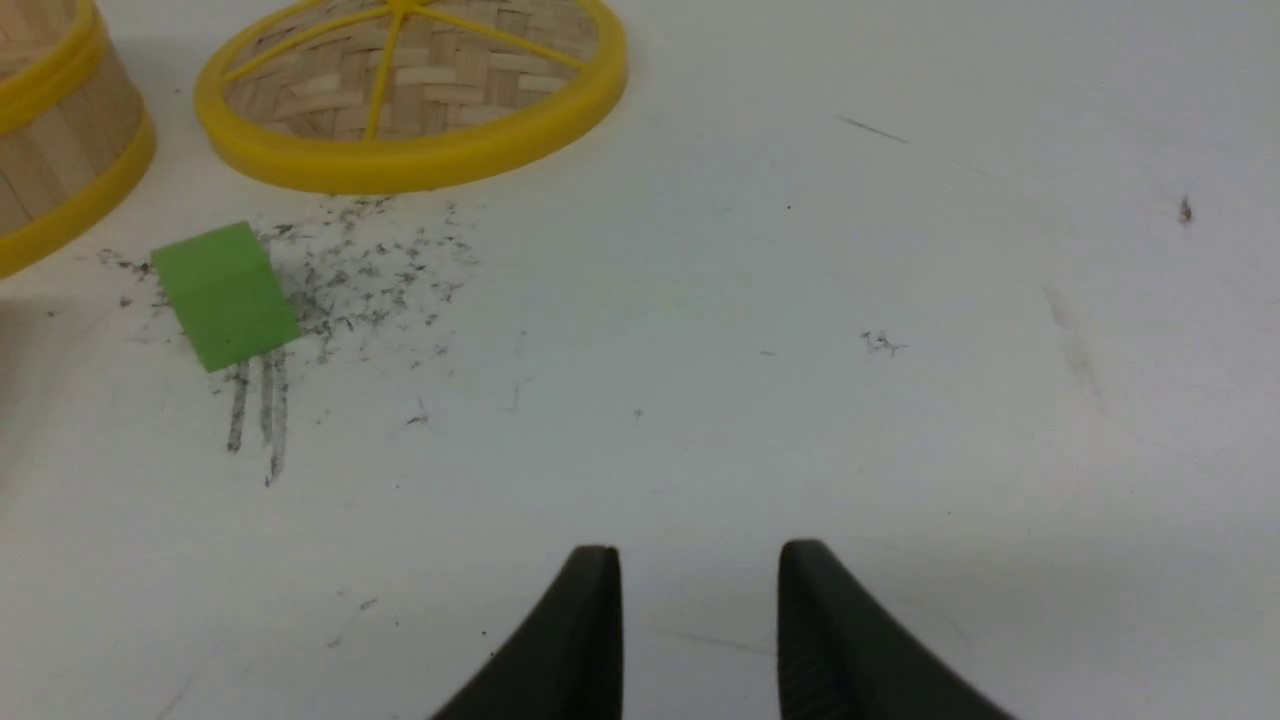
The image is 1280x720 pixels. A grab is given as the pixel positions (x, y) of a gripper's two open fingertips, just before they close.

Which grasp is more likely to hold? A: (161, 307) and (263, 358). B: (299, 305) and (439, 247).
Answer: A

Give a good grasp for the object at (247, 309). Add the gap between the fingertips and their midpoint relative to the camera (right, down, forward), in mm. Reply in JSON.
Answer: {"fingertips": [[154, 345], [313, 289]], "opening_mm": 57, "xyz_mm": [-154, -22, 332]}

